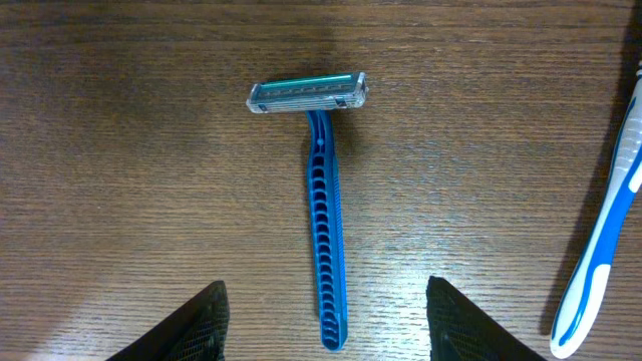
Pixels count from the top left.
How far from the spot at (387, 129) is the spot at (633, 147), in m? Round it.
Answer:
0.09
depth from camera for the spot at (121, 285)
Measure in m. Round it.
Answer:
0.15
Quick one: depth of the spot at (286, 258), in m? Round it.
Answer:
0.14
the depth at the spot at (309, 230), in m? Round it.
Answer:
0.14
I want to know how far the spot at (368, 283) is from the spot at (309, 230). Measure in m. Round it.
Answer:
0.04
